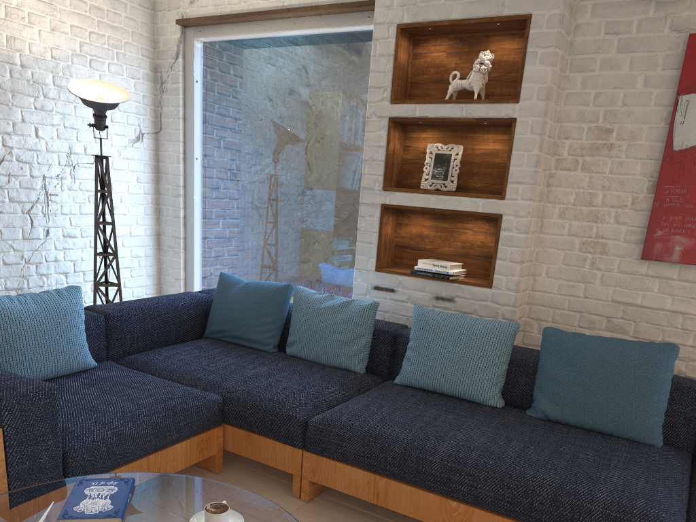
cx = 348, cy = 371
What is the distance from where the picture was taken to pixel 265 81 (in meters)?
3.79

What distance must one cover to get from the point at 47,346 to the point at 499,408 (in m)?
2.01

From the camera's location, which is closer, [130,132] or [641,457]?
[641,457]

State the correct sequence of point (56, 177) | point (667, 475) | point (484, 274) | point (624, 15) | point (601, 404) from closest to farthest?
point (667, 475), point (601, 404), point (624, 15), point (484, 274), point (56, 177)

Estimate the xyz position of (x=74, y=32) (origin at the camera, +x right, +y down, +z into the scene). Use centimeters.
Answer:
(-165, -204, 357)

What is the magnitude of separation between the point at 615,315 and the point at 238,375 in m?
1.88

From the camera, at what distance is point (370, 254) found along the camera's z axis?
3363 millimetres

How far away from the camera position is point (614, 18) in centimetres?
267

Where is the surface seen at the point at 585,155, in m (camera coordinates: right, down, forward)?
(1.14, -1.04, 2.85)

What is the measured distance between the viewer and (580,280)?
2978 mm

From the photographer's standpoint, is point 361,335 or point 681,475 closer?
point 681,475

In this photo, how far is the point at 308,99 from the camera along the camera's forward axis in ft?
12.0

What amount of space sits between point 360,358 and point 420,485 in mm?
965

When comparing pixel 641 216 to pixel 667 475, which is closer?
pixel 667 475

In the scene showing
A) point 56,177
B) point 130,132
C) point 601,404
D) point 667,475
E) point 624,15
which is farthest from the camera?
point 130,132

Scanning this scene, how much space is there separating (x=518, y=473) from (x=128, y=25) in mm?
3756

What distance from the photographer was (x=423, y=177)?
316cm

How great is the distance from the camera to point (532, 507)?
2.04 metres

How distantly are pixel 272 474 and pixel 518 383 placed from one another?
1232mm

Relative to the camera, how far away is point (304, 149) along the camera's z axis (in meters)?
3.75

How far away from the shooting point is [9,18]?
10.7ft

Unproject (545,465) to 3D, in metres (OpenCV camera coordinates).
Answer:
(0.71, 0.34, 2.13)

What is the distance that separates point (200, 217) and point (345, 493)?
8.42 feet
